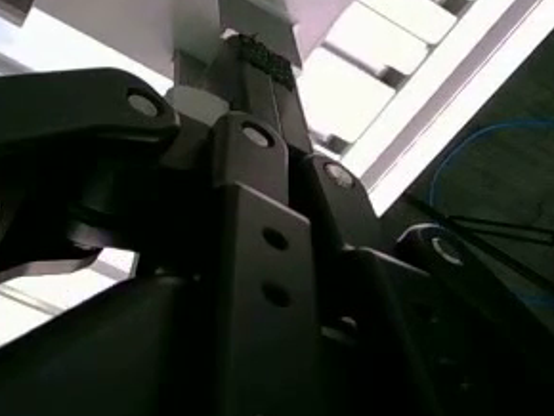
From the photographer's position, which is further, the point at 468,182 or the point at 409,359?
the point at 468,182

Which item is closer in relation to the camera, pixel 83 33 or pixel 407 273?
pixel 407 273

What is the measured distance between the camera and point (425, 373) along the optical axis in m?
0.088

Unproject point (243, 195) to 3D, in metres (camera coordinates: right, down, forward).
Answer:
(-0.005, -0.002, 0.104)

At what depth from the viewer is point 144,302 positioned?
3.46 inches

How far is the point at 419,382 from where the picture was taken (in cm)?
8.7

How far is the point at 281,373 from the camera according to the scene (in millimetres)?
79

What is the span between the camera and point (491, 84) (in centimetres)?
33.0

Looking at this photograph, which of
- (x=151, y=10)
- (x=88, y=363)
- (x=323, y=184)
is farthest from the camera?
(x=151, y=10)

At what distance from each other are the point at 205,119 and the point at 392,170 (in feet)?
0.736

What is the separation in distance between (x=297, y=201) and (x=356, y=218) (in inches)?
0.43

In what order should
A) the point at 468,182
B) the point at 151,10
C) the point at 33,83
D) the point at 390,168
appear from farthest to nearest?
the point at 468,182 > the point at 390,168 > the point at 151,10 > the point at 33,83

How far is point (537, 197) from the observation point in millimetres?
1445

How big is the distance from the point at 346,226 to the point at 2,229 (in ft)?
0.172

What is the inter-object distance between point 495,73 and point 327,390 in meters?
0.272

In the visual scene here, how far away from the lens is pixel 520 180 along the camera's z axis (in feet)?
4.658

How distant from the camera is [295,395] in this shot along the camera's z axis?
0.253 ft

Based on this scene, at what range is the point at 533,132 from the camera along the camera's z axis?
1.360 metres

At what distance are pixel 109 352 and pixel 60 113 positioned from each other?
0.039 meters

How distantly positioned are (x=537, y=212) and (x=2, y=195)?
1462 millimetres

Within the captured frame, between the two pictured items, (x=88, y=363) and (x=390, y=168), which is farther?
(x=390, y=168)

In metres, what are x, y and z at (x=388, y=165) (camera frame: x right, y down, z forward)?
(0.050, -0.020, 0.351)

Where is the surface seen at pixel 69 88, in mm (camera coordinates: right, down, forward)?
(-31, -18, 110)
